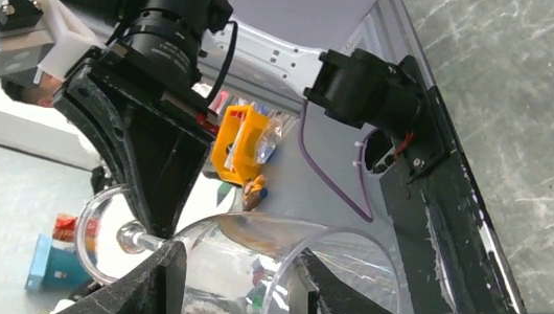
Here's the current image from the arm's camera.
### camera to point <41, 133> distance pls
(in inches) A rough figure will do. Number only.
122

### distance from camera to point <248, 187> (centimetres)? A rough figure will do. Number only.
101

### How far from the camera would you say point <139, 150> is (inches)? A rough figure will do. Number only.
12

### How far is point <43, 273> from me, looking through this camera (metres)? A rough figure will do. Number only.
2.54

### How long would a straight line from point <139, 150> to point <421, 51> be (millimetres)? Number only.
492

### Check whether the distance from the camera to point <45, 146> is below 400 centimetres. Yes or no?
yes

